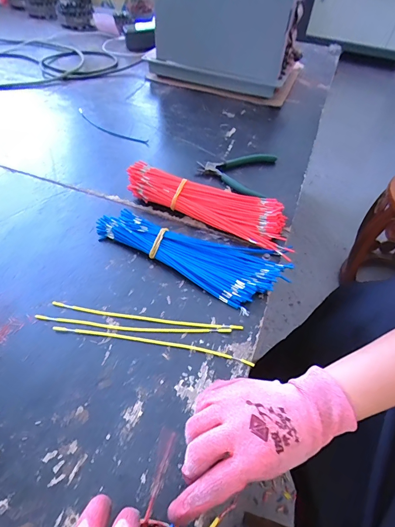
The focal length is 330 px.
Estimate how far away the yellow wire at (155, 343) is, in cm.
37.3
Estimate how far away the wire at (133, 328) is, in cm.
38.5
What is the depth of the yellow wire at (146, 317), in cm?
39.6
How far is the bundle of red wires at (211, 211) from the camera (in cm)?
50.5
